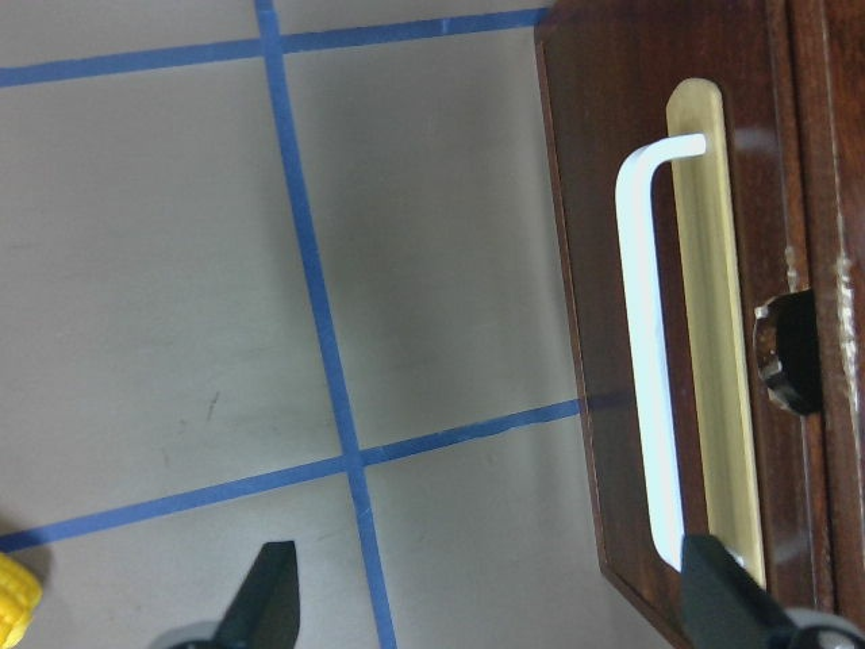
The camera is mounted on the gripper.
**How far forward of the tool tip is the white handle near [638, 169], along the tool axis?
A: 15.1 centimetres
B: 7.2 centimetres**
B

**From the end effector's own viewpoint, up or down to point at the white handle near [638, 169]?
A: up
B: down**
A

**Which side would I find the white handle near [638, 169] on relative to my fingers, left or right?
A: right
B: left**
A

